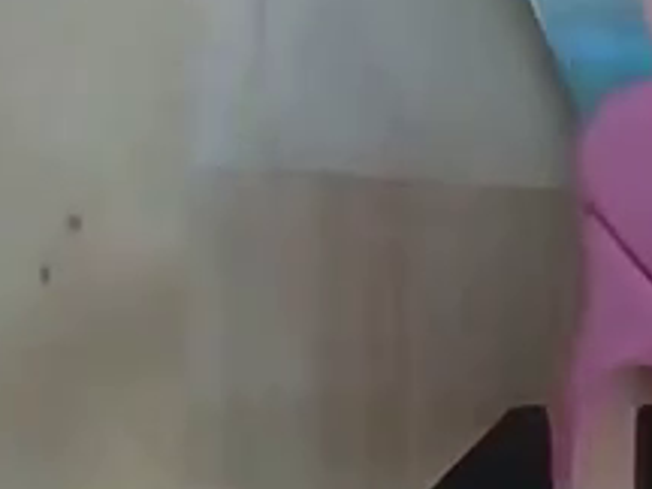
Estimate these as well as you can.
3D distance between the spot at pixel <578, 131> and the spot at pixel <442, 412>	0.036 m
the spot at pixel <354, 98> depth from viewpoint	0.115 m
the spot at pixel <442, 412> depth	0.114 m
